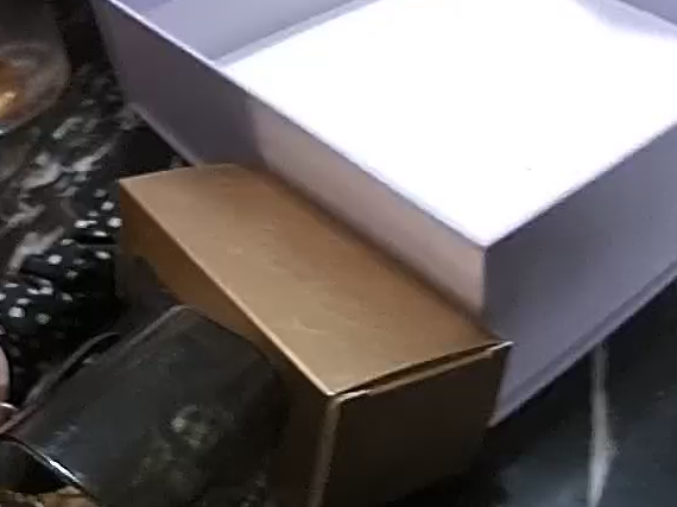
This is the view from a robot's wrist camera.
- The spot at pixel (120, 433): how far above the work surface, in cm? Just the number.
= 6.7
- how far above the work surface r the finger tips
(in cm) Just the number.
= 3.6
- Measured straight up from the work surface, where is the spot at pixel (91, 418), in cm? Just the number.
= 6.9
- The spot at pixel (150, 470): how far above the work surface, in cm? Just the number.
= 6.3
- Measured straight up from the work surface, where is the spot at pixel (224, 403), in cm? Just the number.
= 5.8
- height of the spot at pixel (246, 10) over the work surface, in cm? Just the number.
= 2.1
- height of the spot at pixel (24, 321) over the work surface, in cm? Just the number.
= 1.9
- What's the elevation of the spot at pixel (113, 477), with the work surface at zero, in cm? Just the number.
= 6.7
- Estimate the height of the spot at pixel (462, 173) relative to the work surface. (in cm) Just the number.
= 0.0
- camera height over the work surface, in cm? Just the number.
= 15.3
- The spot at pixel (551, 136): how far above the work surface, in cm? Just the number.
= 0.0
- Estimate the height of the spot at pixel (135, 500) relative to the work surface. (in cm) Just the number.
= 6.3
